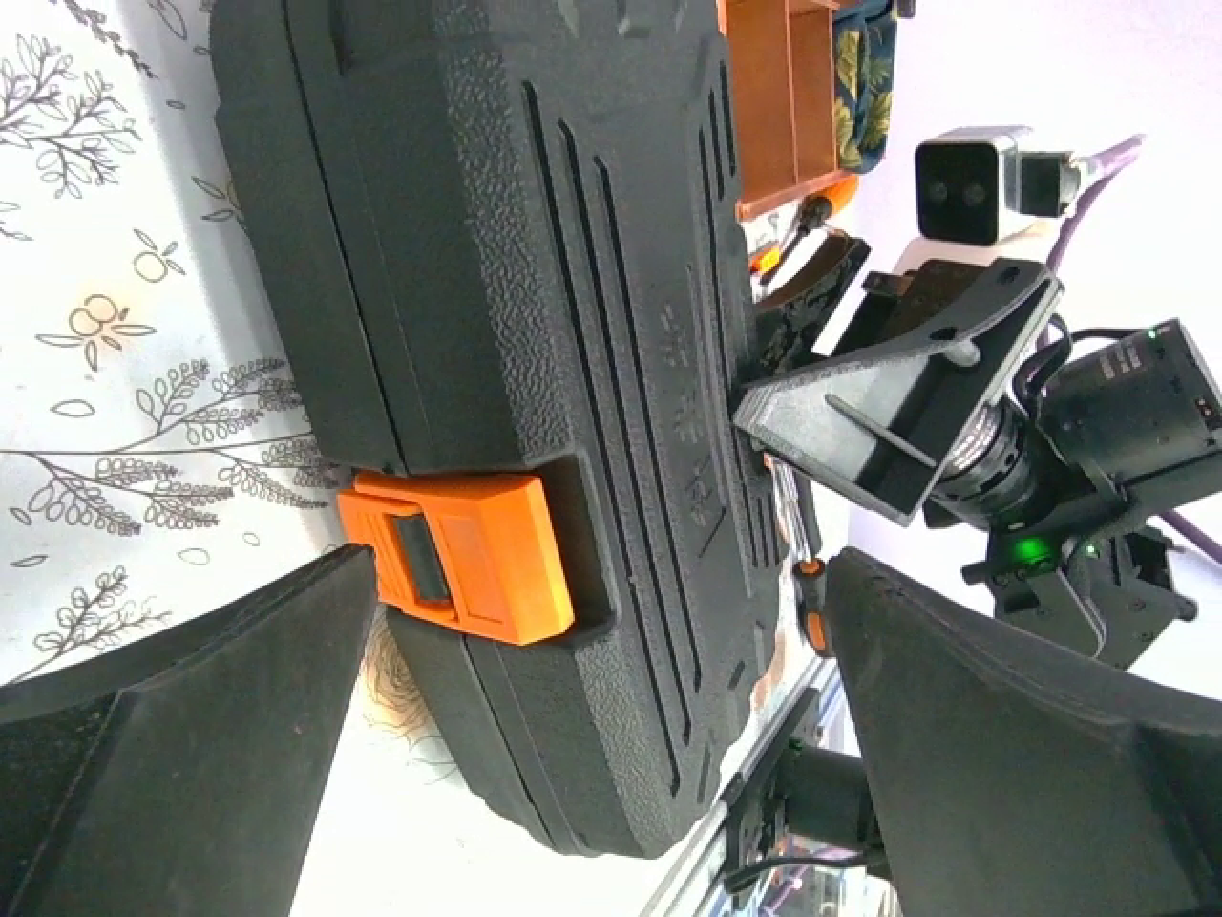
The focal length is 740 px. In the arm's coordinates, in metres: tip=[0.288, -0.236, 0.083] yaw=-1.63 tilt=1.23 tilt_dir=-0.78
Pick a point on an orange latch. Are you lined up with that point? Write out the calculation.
Orange latch: pixel (464, 545)
Where the gripper would land if it went straight down: (564, 557)
Gap right in the image ≈ -0.014 m
Gap up in the image ≈ 0.003 m
Image right, in the arm's axes = (cos(yaw), sin(yaw)) = (cos(-1.63), sin(-1.63)) = (-0.059, -0.998)
Image up, in the arm's axes = (-sin(yaw), cos(yaw)) = (0.998, -0.059)
Move = gap right · image right + gap up · image up = -0.014 · (-0.059, -0.998) + 0.003 · (0.998, -0.059) = (0.004, 0.014) m
Goal = tip + move = (0.288, -0.236) + (0.004, 0.014) = (0.292, -0.222) m
Distance to move = √(0.004² + 0.014²) = 0.015 m
Lined up (within 0.02 m)? 0.015 < 0.02, so yes
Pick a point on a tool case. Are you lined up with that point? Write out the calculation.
Tool case: pixel (485, 186)
Where the gripper would land if it went straight down: (564, 557)
Gap right in the image ≈ -0.027 m
Gap up in the image ≈ 0.068 m
Image right, in the arm's axes = (cos(yaw), sin(yaw)) = (cos(-1.63), sin(-1.63)) = (-0.059, -0.998)
Image up, in the arm's axes = (-sin(yaw), cos(yaw)) = (0.998, -0.059)
Move = gap right · image right + gap up · image up = -0.027 · (-0.059, -0.998) + 0.068 · (0.998, -0.059) = (0.069, 0.023) m
Goal = tip + move = (0.288, -0.236) + (0.069, 0.023) = (0.357, -0.213) m
Distance to move = √(0.069² + 0.023²) = 0.073 m
Lined up (within 0.02 m)? 0.073 ≥ 0.02, so no
